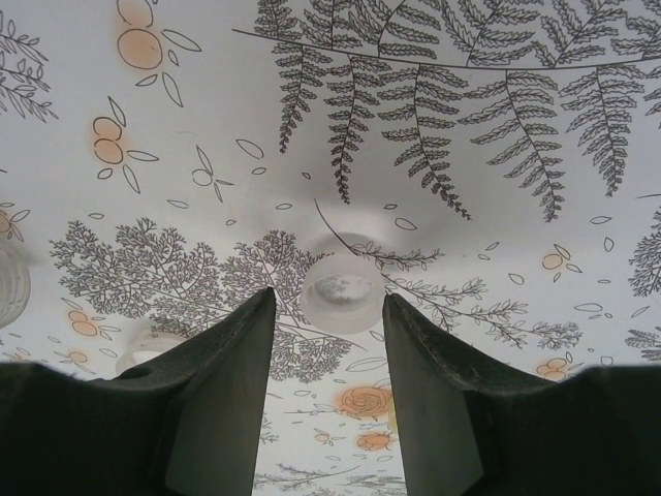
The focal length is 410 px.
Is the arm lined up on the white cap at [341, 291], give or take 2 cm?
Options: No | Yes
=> Yes
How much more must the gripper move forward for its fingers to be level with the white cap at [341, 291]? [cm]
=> 0.8 cm
